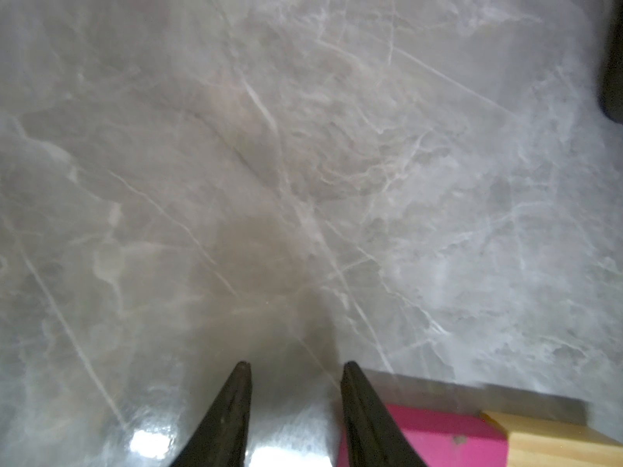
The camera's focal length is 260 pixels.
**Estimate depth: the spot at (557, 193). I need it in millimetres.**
131 millimetres

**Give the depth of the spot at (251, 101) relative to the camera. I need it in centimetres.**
10.1 centimetres

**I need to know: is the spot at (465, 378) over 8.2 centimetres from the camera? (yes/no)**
yes

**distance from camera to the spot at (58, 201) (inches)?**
3.4 inches

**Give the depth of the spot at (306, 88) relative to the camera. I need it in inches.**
4.2 inches

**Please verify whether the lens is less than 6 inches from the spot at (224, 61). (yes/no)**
yes

